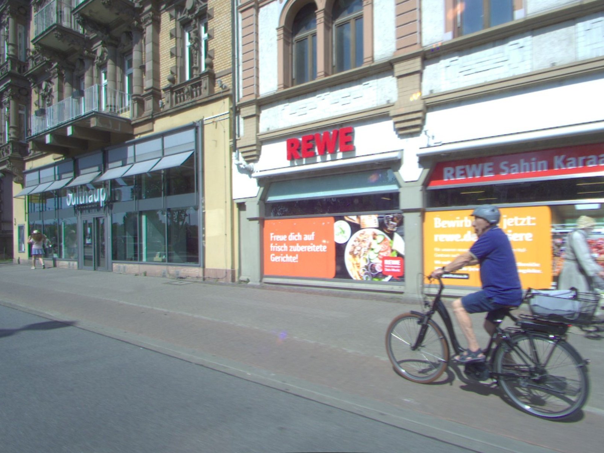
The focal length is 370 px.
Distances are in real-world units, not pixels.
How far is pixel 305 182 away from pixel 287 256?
6.61 feet

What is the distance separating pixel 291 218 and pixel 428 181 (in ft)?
12.6

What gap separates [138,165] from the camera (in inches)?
532

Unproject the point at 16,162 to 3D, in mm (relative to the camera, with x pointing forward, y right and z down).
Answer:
(20458, -14907, -3227)

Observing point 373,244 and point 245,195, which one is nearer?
point 373,244

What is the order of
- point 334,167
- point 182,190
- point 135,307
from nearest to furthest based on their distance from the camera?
point 135,307, point 334,167, point 182,190

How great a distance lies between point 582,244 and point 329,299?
190 inches

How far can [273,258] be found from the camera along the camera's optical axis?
10.5 meters

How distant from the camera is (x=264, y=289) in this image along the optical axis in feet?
31.9

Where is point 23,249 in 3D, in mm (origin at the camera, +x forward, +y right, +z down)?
(21034, -15015, 1205)

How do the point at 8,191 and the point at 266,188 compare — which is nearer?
the point at 266,188

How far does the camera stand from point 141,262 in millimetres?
13875

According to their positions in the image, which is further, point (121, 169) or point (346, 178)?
point (121, 169)

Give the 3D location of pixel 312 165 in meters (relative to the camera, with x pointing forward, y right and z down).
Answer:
(9.20, 0.26, -1.45)

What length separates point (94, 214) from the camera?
52.6ft

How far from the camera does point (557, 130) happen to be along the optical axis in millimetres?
6116

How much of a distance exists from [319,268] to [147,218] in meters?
7.72

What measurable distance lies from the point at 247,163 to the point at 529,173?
7.05m

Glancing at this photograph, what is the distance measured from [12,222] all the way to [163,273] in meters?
18.6

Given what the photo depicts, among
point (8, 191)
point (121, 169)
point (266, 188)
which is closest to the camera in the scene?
point (266, 188)

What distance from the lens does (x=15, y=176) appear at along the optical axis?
2174 cm

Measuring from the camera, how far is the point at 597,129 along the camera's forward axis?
5778 mm

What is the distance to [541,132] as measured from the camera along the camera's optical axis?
6.27 meters
